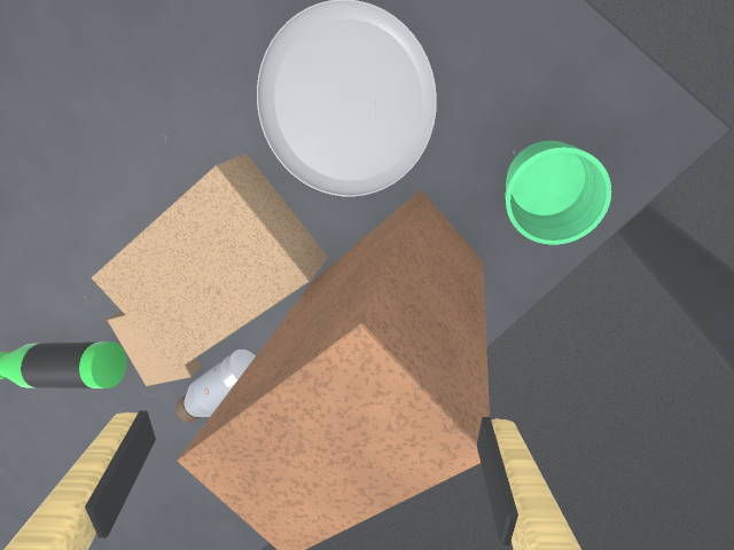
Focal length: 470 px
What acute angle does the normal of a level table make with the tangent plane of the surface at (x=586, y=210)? ~3 deg
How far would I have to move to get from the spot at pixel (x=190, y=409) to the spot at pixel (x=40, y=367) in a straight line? ~17.1 cm
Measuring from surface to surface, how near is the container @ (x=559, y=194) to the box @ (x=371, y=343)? ~4.6 cm
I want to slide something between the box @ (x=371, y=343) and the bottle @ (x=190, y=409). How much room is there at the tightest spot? ~11.2 cm
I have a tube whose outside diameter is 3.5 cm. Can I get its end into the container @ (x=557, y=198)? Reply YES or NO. YES
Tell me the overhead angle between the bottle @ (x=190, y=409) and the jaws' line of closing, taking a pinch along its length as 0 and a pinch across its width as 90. ~42 deg
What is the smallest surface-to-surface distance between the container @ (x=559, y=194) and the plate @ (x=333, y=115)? ~6.5 cm
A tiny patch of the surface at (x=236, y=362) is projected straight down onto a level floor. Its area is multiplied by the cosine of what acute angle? ~90 deg
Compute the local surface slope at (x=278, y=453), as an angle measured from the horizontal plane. ~0 deg
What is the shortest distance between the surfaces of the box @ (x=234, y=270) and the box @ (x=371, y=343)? ~0.7 cm
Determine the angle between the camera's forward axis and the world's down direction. ~27 deg
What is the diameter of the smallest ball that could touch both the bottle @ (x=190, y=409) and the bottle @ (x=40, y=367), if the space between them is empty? ~7.1 cm
